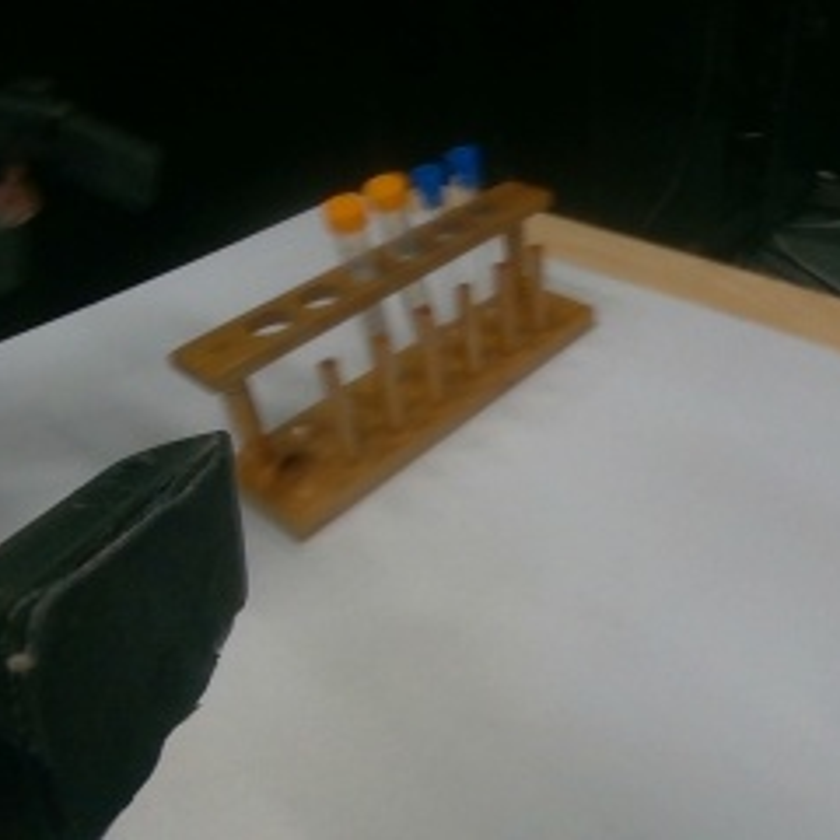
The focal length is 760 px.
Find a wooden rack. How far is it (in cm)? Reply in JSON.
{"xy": [316, 463], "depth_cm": 38.3}
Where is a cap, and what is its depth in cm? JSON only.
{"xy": [341, 208], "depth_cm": 36.4}
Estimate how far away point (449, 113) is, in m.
1.677
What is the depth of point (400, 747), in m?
0.279
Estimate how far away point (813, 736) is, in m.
0.273
